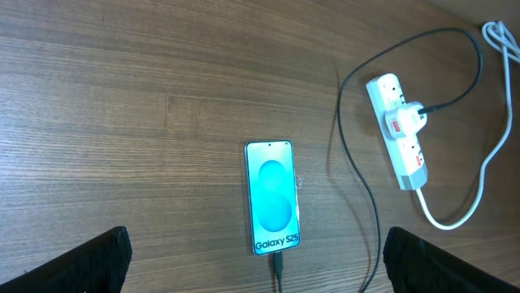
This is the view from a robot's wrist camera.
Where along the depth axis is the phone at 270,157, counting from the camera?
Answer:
35.5 centimeters
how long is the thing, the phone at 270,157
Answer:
14.5 centimeters
